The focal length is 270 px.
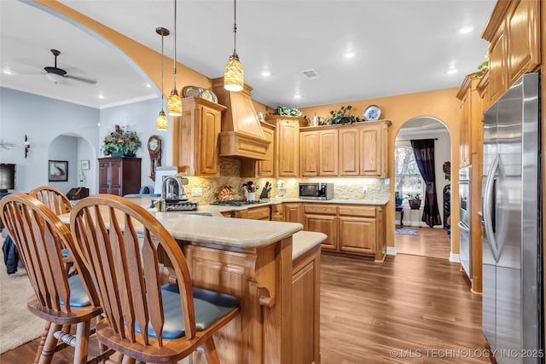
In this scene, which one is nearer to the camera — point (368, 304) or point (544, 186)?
point (544, 186)

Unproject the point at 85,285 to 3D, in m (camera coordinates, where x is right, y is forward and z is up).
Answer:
(-0.82, 1.17, -0.45)

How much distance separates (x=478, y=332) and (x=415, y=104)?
140 inches

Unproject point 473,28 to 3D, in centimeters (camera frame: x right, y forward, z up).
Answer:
(201, 271, 154)

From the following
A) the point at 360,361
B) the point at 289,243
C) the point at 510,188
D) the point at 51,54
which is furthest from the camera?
the point at 51,54

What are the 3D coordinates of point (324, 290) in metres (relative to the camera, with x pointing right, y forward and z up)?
(0.59, 3.09, -1.24)

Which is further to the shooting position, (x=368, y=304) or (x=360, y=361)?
(x=368, y=304)

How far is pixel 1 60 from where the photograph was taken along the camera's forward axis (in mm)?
4098

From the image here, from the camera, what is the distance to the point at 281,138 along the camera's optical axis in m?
5.16

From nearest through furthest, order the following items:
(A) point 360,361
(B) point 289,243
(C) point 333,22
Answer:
(B) point 289,243 < (A) point 360,361 < (C) point 333,22

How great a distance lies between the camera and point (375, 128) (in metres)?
4.65

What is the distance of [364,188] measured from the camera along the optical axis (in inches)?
197

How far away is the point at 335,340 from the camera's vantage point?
2127 mm

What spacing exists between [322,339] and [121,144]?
5.83 m

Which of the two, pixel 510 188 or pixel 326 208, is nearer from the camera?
pixel 510 188

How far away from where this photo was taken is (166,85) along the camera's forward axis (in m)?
3.33

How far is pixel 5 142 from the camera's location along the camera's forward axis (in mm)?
5523

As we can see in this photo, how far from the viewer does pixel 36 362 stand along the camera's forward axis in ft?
4.91

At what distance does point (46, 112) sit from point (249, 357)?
23.7 ft

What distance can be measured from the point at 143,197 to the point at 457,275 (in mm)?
4625

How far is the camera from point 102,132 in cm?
688

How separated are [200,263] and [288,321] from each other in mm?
514

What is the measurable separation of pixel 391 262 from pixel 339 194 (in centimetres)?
156
